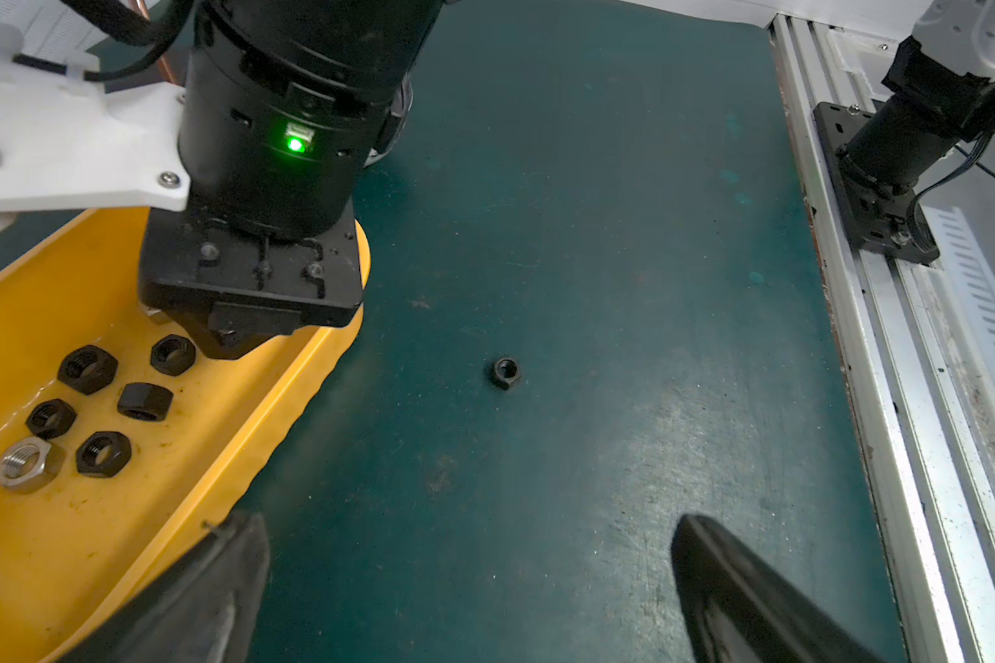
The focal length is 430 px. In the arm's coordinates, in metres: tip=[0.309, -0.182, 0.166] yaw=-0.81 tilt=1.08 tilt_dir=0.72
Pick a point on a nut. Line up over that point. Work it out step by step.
Nut: pixel (505, 372)
Going straight down, the gripper lands at: (447, 585)
Error right in the picture ≈ 0.035 m
Error up in the picture ≈ 0.113 m
Picture right, in the arm's axes = (cos(yaw), sin(yaw)) = (cos(-0.81), sin(-0.81)) = (0.689, -0.724)
Picture up, in the arm's axes = (-sin(yaw), cos(yaw)) = (0.724, 0.689)
Move = error right × picture right + error up × picture up = 0.035 × (0.689, -0.724) + 0.113 × (0.724, 0.689) = (0.106, 0.053) m
Target = tip + move = (0.309, -0.182) + (0.106, 0.053) = (0.415, -0.129) m
Length of the move = √(0.106² + 0.053²) = 0.119 m
Lined up already (within 0.02 m)? 0.119 ≥ 0.02, so no
